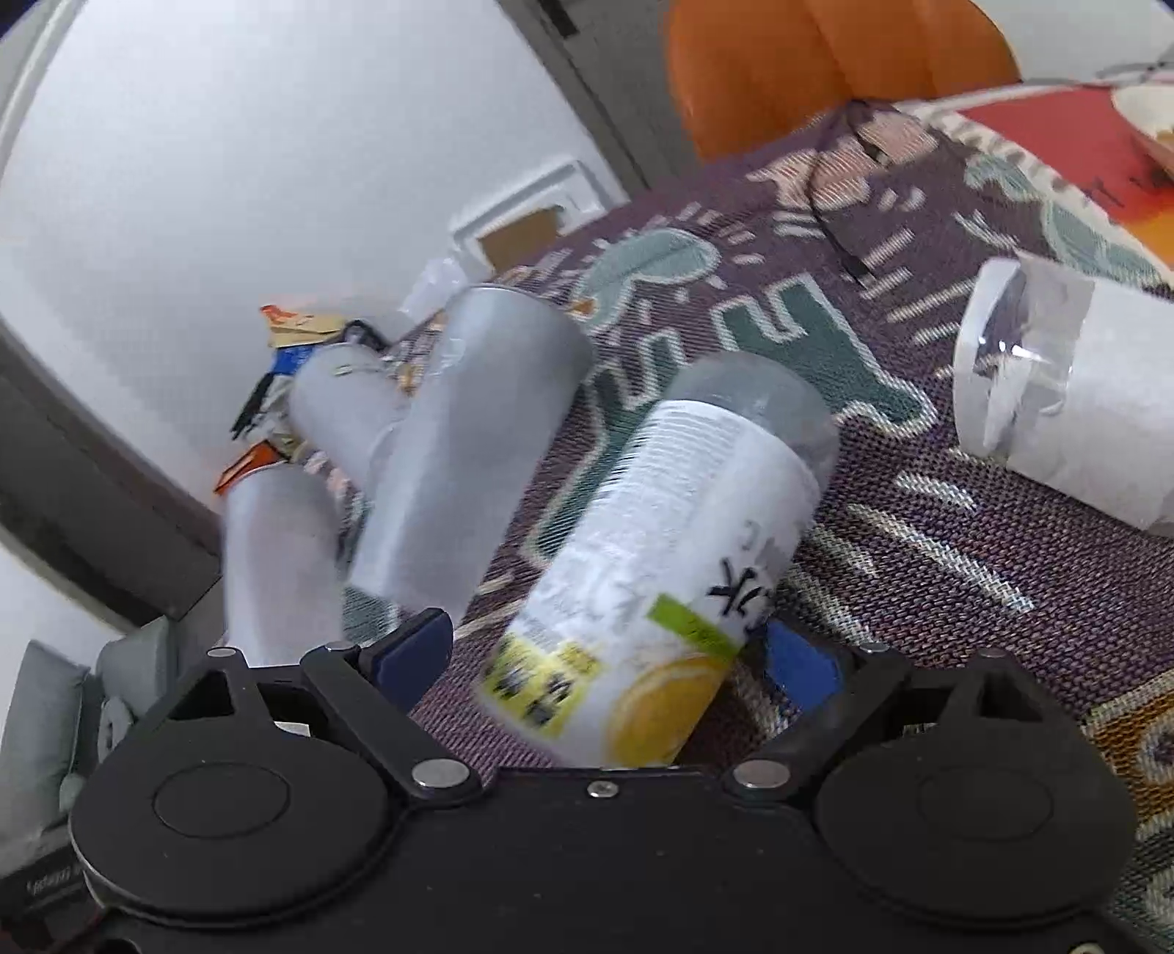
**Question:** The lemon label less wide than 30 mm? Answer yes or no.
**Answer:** No.

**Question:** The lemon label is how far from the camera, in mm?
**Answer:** About 129 mm.

